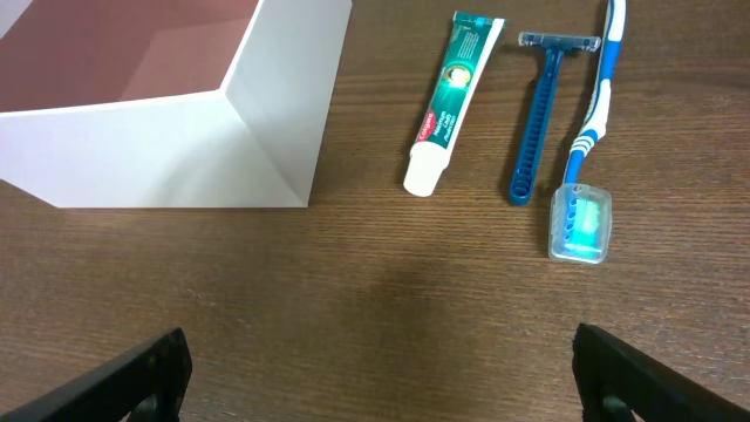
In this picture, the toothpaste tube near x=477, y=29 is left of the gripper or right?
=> Right.
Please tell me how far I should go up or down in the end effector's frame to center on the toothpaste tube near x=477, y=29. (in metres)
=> Up 0.075 m.
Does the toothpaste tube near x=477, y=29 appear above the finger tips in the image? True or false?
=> True.
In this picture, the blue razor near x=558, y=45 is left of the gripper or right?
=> Right.
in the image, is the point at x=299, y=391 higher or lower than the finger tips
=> Lower.
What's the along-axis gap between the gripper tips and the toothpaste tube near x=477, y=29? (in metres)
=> Approximately 0.203 m.
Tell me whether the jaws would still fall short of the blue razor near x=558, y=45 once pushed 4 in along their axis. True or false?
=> True.
